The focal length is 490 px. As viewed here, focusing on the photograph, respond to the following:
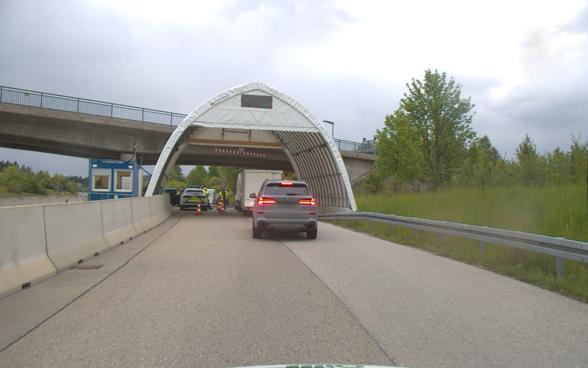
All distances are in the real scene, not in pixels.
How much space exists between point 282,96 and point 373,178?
72.9ft

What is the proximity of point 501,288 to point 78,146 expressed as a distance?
4284 cm

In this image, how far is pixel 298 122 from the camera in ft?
84.6

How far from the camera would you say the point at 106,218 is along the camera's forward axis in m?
12.4

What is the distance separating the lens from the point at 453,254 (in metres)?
11.4

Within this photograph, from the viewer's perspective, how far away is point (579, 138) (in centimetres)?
2495

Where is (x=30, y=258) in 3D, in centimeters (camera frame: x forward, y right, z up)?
(787, -427, -117)

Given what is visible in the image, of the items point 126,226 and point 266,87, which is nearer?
point 126,226

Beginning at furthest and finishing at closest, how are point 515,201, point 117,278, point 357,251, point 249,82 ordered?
point 249,82
point 515,201
point 357,251
point 117,278

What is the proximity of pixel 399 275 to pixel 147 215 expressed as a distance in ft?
38.7

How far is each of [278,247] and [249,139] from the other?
2318cm

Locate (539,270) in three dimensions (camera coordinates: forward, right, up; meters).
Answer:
(8.64, 4.21, -1.48)

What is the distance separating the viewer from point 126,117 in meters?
39.4

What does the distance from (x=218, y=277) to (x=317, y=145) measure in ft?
69.6

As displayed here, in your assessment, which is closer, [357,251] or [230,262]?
[230,262]

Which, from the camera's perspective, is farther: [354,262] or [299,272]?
[354,262]

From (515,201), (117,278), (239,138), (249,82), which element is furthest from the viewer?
(239,138)

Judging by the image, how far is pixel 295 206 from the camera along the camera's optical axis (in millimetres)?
14357

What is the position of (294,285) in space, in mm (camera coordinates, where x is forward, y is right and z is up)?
(7730, -75, -1548)

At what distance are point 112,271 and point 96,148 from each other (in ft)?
128

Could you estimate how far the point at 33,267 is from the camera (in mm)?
7792

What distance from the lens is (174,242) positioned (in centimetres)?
1362

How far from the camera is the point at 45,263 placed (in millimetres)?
8215
